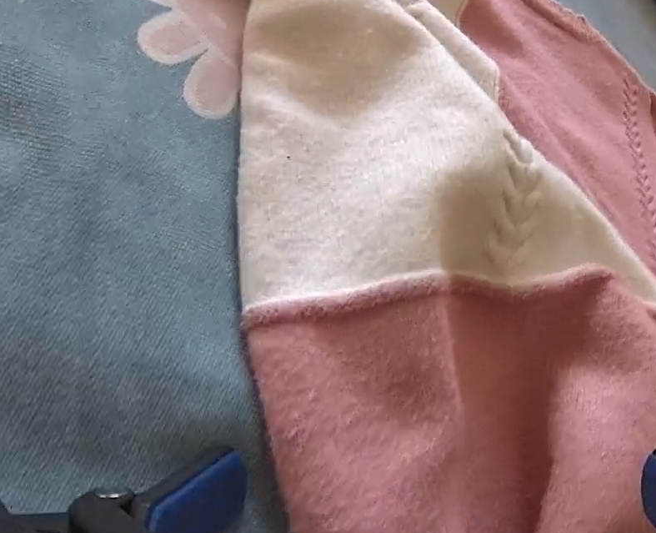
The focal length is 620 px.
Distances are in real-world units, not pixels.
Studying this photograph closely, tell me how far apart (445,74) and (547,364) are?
0.355 ft

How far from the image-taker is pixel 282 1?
208 mm

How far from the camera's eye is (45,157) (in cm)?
14.9

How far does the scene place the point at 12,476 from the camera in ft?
0.386

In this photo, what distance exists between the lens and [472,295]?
0.619ft

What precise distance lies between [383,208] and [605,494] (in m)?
0.116

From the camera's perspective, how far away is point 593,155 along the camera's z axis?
35.1cm

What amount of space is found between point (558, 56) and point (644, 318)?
23.5 centimetres

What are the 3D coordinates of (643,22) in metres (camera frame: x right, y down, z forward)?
(0.384, -0.319, 0.670)

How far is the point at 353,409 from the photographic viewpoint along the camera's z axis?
6.36 inches

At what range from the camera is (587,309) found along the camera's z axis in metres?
0.207

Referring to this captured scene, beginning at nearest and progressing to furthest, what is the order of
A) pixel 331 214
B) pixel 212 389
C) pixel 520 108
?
pixel 212 389 → pixel 331 214 → pixel 520 108

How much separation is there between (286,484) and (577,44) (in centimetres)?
37.5

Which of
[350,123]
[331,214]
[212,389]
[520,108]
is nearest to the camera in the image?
[212,389]

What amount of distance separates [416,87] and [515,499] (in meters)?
0.145

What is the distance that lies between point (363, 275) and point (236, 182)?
5.0 cm

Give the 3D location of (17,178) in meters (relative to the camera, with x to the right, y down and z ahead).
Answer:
(-0.079, -0.023, 0.143)

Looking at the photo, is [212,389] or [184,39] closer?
[212,389]

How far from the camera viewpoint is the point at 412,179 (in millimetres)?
185

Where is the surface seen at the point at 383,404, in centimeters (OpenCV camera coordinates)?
(1.4, 3.7, 16.5)

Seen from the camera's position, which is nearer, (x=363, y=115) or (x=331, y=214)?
(x=331, y=214)

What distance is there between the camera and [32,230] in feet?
0.461
